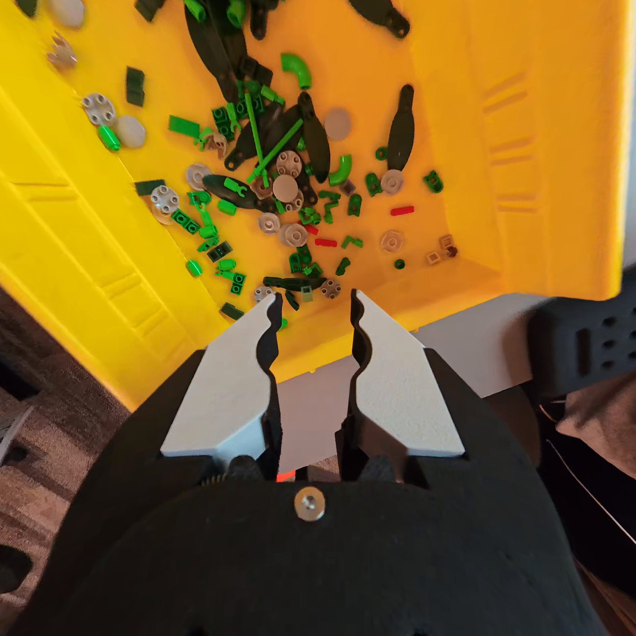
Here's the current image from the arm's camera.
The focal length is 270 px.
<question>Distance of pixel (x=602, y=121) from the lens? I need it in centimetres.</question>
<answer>Estimated at 8.8 centimetres.</answer>
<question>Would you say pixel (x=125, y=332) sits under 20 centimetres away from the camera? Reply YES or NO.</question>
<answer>YES</answer>
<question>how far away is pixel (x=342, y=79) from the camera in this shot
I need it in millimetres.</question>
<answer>Roughly 155 millimetres from the viewpoint.</answer>
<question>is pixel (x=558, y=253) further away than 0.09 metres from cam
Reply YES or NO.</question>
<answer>YES</answer>
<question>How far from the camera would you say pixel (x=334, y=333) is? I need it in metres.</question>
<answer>That's 0.181 metres.</answer>
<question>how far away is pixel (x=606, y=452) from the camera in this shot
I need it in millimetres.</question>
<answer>That's 387 millimetres.</answer>
